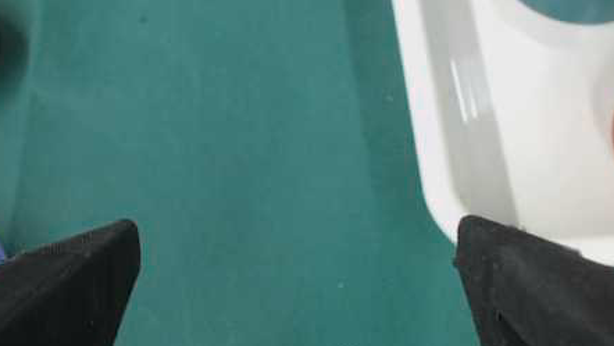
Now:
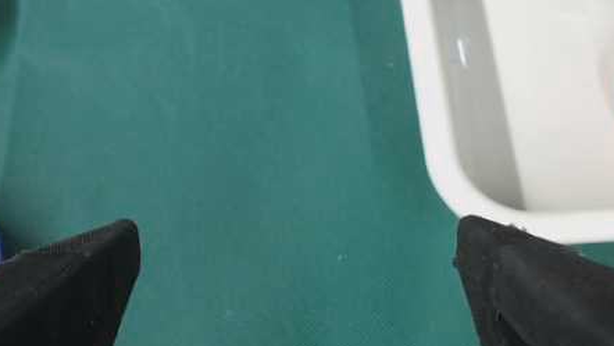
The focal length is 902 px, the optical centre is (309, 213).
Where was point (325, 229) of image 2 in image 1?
[327, 258]
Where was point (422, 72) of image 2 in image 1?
[420, 105]
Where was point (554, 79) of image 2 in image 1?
[549, 112]
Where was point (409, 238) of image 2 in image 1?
[408, 266]
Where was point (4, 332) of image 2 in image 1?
on the gripper
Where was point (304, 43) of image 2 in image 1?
[306, 78]
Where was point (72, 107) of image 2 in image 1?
[81, 141]
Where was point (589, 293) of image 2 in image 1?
on the gripper
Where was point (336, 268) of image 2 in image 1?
[338, 296]
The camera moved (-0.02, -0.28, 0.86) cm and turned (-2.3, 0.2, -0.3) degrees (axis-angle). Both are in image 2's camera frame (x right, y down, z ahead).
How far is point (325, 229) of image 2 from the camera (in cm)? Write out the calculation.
Same point in image 1: (327, 258)
Lens distortion: small
Corrected for the turn = (327, 258) rotated by (2.3, -0.2, 0.3) degrees = (324, 222)
Parallax in y = 222 - 229 = -7 px, too small to triangulate
Depth ≈ 31.5 cm
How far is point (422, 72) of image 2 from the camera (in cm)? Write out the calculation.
Same point in image 1: (420, 105)
Lens distortion: small
Corrected for the turn = (420, 105) rotated by (2.3, -0.2, 0.3) degrees = (418, 69)
Parallax in x = 418 - 422 = -4 px, too small to triangulate
Depth ≈ 29.9 cm
